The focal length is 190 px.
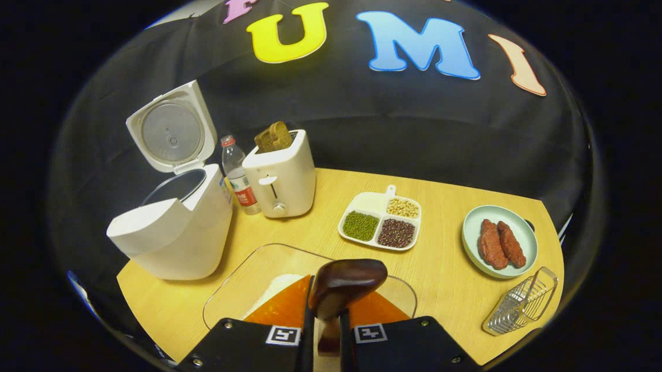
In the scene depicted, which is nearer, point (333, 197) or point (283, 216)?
point (283, 216)

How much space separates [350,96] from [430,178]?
393 millimetres

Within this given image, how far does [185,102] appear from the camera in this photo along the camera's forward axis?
0.263 metres

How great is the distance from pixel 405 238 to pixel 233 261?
34.5cm

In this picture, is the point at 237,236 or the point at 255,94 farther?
the point at 255,94

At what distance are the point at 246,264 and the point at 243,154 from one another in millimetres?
256

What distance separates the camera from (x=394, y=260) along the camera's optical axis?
0.944ft

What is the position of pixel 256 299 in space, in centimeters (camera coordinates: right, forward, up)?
(-12.4, 23.9, -21.3)

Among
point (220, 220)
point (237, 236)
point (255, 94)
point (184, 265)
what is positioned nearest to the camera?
point (184, 265)

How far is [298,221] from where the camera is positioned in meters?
0.407

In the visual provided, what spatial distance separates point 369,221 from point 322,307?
30.1cm

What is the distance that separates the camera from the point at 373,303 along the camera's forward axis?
0.296 feet

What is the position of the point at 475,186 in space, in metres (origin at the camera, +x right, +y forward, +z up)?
(0.506, 0.510, 0.008)

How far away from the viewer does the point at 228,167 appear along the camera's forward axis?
35.1cm

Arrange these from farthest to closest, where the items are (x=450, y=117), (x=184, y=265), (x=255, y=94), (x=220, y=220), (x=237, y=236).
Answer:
(x=255, y=94) > (x=450, y=117) > (x=237, y=236) > (x=220, y=220) > (x=184, y=265)

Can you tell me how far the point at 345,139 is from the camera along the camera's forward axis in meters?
0.594

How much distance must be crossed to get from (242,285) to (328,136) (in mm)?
538

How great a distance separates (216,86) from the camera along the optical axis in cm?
56.3

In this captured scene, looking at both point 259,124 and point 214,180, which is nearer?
point 214,180

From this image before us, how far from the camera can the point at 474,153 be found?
1.497 feet

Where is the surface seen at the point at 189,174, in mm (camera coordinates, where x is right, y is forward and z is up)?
(-348, 364, 40)

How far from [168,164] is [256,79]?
0.442 m

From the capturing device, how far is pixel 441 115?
44.4 cm
